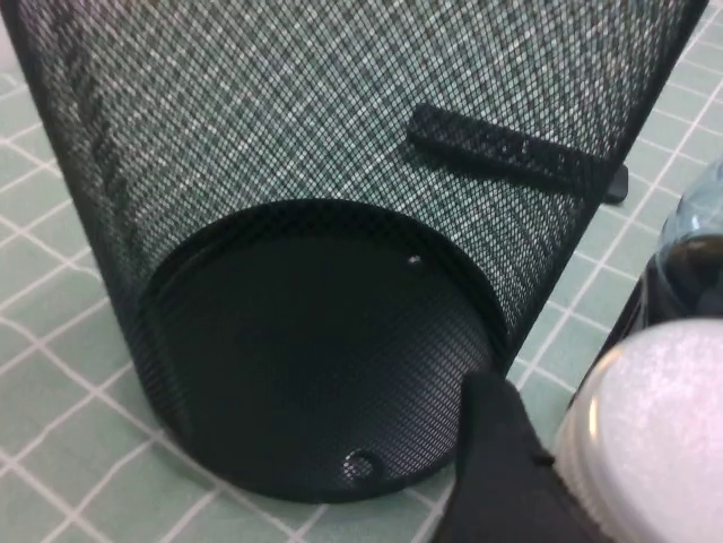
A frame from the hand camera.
(1) Depth check: which is nearer the camera, the point at (521, 496) or the point at (612, 279)?
Solution: the point at (521, 496)
(2) Work out how far the point at (81, 182) is from the camera's viewpoint.
Solution: 7.7 in
(3) Which lies at a shorter distance from the camera: the point at (490, 393) or the point at (35, 137)?
Solution: the point at (490, 393)
(4) Say which is nearer to the lens: the point at (549, 333) or the point at (715, 153).
Solution: the point at (549, 333)
